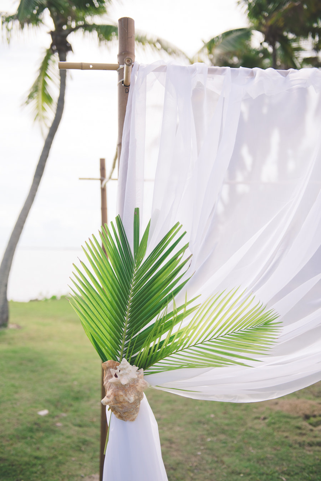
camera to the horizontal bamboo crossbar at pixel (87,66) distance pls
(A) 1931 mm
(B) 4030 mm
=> A
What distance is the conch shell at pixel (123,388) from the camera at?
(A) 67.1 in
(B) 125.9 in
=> A
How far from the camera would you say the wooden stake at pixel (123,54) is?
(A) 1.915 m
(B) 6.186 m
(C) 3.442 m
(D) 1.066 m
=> A
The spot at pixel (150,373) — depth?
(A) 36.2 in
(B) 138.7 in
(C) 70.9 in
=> C
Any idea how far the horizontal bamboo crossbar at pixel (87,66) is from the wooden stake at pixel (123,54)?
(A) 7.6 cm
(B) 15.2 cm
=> B
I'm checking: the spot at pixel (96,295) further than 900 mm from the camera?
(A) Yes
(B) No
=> A
